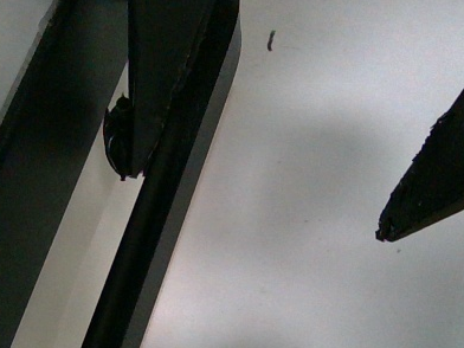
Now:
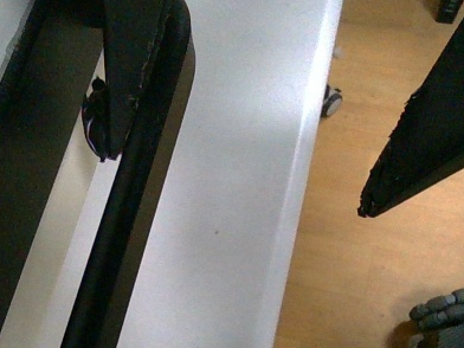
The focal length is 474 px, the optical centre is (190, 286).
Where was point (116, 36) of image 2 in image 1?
moved
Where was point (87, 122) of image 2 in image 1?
moved
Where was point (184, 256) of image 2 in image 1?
[361, 275]
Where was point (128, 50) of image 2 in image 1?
moved
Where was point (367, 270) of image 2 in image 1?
hidden
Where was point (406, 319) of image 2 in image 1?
out of view
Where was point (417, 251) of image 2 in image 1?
out of view
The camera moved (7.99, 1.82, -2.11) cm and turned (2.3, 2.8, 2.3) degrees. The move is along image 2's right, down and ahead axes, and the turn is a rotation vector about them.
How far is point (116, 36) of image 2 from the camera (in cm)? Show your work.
In image 1: it moved, so can't triangulate
Depth: about 9.8 cm
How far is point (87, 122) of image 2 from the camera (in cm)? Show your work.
In image 1: it moved, so can't triangulate
Depth: about 10.6 cm
